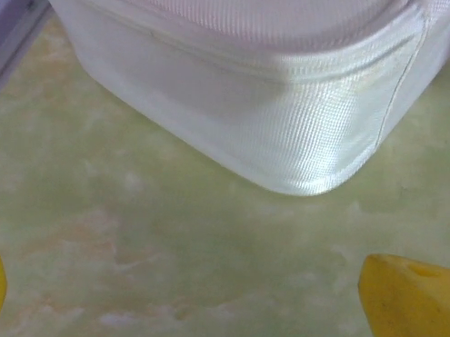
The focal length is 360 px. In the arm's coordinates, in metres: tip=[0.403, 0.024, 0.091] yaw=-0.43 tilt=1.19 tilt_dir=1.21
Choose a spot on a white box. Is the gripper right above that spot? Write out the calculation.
White box: at (277, 42)
Spot straight below the gripper: (210, 315)
Gap right in the image ≈ 0.033 m
Gap up in the image ≈ 0.059 m
Image right, in the arm's axes = (cos(yaw), sin(yaw)) = (cos(-0.43), sin(-0.43)) = (0.909, -0.417)
Image up, in the arm's axes = (-sin(yaw), cos(yaw)) = (0.417, 0.909)
Move = gap right · image right + gap up · image up = 0.033 · (0.909, -0.417) + 0.059 · (0.417, 0.909) = (0.055, 0.040) m
Target = tip + move = (0.403, 0.024) + (0.055, 0.040) = (0.458, 0.064) m
Distance to move = √(0.055² + 0.040²) = 0.068 m
Lined up (within 0.02 m)? 0.068 ≥ 0.02, so no
